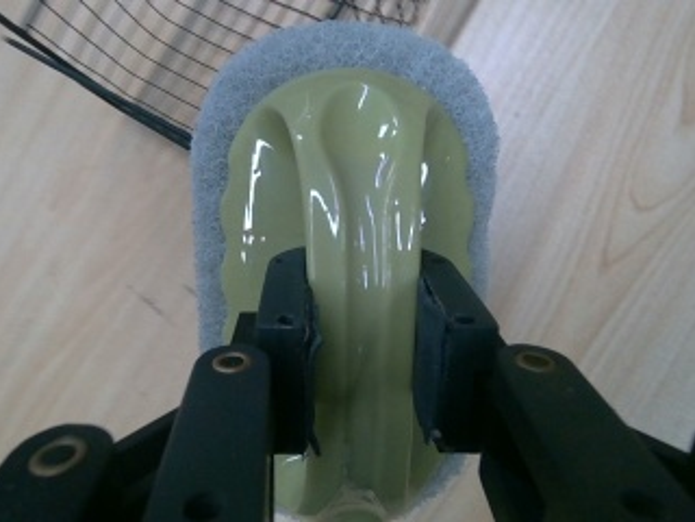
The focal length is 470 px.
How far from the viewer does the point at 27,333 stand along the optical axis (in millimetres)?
275

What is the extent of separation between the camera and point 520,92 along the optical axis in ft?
0.77

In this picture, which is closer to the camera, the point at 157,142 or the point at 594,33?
the point at 594,33

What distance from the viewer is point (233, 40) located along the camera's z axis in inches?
10.73

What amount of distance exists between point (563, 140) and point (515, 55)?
49 millimetres

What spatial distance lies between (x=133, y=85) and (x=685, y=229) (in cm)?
30.2

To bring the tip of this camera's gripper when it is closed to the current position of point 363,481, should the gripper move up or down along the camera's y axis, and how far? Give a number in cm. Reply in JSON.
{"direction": "down", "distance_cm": 3.6}

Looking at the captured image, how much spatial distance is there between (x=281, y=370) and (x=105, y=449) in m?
0.03

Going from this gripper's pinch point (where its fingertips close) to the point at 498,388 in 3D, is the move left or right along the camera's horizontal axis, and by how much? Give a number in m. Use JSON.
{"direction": "right", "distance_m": 0.022}

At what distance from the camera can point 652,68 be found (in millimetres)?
224

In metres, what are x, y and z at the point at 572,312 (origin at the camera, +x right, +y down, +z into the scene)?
(0.099, 0.023, 0.217)

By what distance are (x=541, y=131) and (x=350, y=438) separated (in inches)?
7.51

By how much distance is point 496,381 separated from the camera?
7.4cm

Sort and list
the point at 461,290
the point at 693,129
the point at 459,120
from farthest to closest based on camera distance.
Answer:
the point at 693,129 → the point at 459,120 → the point at 461,290

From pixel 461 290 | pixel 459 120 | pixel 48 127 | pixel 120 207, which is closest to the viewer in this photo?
pixel 461 290

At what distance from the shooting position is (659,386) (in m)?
0.21

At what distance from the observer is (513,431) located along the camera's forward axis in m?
0.07

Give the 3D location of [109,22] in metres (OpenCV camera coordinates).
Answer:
(-0.156, -0.156, 0.296)

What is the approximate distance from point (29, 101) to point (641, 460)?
0.37m

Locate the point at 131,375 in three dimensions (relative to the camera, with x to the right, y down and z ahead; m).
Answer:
(-0.122, 0.065, 0.257)

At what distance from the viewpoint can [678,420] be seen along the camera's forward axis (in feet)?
0.67

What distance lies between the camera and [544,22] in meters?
0.24

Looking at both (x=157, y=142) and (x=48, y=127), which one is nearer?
(x=157, y=142)

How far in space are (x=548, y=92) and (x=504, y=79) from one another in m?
0.02

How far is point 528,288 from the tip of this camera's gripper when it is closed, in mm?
136

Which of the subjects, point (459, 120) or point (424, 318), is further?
point (459, 120)

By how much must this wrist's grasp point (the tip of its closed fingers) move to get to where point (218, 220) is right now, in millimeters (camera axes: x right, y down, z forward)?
(-34, -18, 7)
